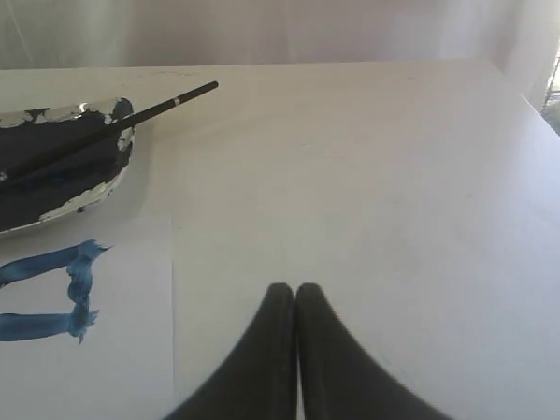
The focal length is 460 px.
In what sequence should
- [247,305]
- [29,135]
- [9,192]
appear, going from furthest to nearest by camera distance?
[29,135] → [9,192] → [247,305]

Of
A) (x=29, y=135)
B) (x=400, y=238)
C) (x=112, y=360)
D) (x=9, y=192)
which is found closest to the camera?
(x=112, y=360)

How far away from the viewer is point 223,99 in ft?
2.026

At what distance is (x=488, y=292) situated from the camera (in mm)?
328

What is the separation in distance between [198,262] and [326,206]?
0.414 feet

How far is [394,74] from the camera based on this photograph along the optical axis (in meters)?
0.666

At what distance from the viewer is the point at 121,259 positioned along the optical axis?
0.370 metres

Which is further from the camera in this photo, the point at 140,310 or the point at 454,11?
the point at 454,11

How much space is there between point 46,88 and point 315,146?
0.426m

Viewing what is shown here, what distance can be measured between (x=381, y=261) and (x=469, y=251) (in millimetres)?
70

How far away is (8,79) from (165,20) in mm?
253

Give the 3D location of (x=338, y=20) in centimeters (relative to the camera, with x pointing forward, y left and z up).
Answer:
(73.2, -9.4, 30.4)

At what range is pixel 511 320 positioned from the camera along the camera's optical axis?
30.8 cm

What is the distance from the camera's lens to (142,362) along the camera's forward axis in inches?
11.55

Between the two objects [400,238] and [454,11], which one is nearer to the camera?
[400,238]

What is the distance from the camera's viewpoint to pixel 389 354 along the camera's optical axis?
11.44 inches

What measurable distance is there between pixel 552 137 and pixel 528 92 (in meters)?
0.337

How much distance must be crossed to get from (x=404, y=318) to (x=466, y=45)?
0.594 metres

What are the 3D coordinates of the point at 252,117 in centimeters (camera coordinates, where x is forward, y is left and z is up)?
(56.9, 3.4, 11.5)

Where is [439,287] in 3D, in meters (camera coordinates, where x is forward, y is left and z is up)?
(0.333, -0.115, -0.056)

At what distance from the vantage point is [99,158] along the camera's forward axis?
48.1 centimetres

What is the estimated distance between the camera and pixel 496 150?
19.03 inches

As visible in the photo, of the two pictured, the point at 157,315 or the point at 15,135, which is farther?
the point at 15,135
